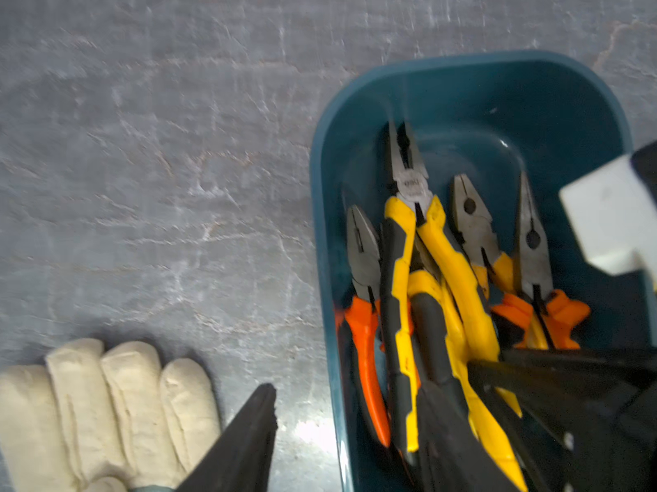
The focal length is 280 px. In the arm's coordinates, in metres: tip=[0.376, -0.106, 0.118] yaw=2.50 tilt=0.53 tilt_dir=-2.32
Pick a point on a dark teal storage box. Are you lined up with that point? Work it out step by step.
Dark teal storage box: at (499, 113)
Spot straight below the gripper: (335, 359)
Offset right in the image ≈ 0.109 m
Offset up in the image ≈ 0.134 m
Image right, in the arm's axes = (cos(yaw), sin(yaw)) = (cos(2.50), sin(2.50)) = (-0.801, 0.598)
Image up, in the arm's axes = (-sin(yaw), cos(yaw)) = (-0.598, -0.801)
Move = offset right × image right + offset up × image up = 0.109 × (-0.801, 0.598) + 0.134 × (-0.598, -0.801) = (-0.167, -0.042) m
Goal = tip + move = (0.376, -0.106) + (-0.167, -0.042) = (0.209, -0.148) m
Length of the move = √((-0.167)² + (-0.042)²) = 0.172 m
Lined up (within 0.02 m)? 0.172 ≥ 0.02, so no
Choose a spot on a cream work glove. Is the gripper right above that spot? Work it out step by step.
Cream work glove: at (99, 422)
Spot straight below the gripper: (335, 359)
Offset right in the image ≈ -0.151 m
Offset up in the image ≈ -0.053 m
Image right, in the arm's axes = (cos(yaw), sin(yaw)) = (cos(2.50), sin(2.50)) = (-0.801, 0.598)
Image up, in the arm's axes = (-sin(yaw), cos(yaw)) = (-0.598, -0.801)
Move = offset right × image right + offset up × image up = -0.151 × (-0.801, 0.598) + (-0.053) × (-0.598, -0.801) = (0.153, -0.048) m
Goal = tip + move = (0.376, -0.106) + (0.153, -0.048) = (0.529, -0.154) m
Length of the move = √(0.153² + (-0.048)²) = 0.160 m
Lined up (within 0.02 m)? 0.160 ≥ 0.02, so no
